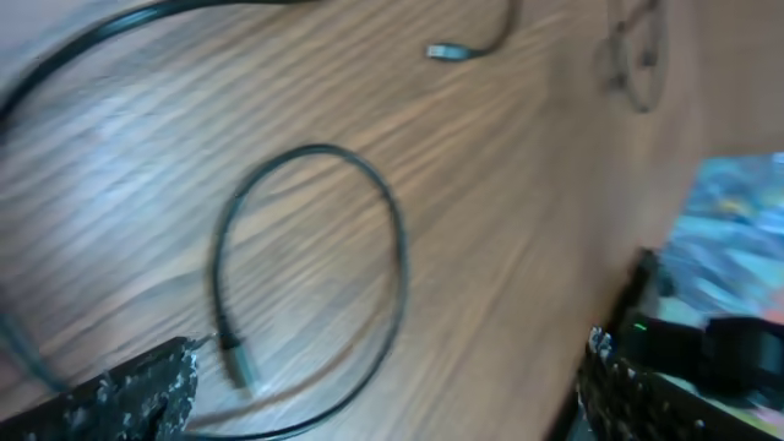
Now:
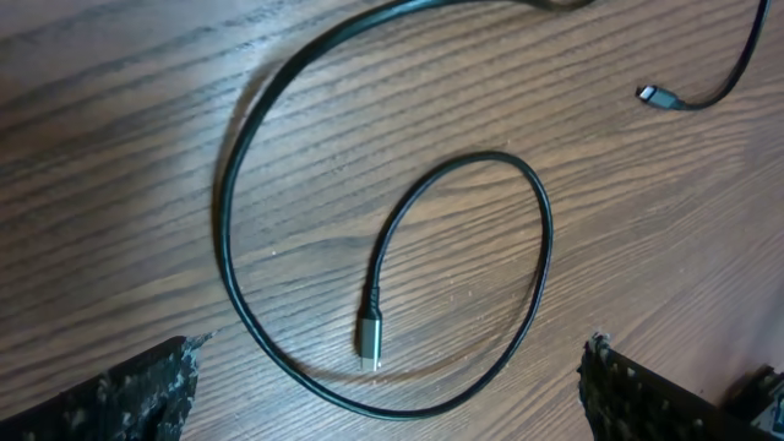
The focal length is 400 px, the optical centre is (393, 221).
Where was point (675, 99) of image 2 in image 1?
[466, 49]
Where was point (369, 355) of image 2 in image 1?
[249, 383]
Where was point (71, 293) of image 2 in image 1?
out of view
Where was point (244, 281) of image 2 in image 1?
[64, 365]
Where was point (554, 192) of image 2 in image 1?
[383, 165]
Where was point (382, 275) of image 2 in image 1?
[232, 300]
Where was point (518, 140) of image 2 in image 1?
[325, 128]
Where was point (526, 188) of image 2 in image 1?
[352, 170]
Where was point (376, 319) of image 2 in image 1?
[241, 345]
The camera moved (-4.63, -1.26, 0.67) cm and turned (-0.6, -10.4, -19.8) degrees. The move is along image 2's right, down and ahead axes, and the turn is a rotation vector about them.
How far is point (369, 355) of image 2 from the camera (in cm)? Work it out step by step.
Same point in image 1: (249, 383)
Lens distortion: small
Corrected for the turn = (249, 383) rotated by (0.6, 10.4, 19.8) degrees = (284, 326)
Parallax in x = 284 - 369 = -85 px
Pixels from centre = 284 - 393 = -109 px
Depth = (focal length · move right - pixels from centre · move ahead) / parallax = (400 · (-4.63) - (-109) · 0.67) / (-85) = (-1852 - (-73.03)) / (-85) = -1778.97 / (-85) = 20.9 cm
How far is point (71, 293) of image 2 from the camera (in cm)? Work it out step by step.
Same point in image 1: out of view, so can't triangulate
Depth ≈ 14.1 cm
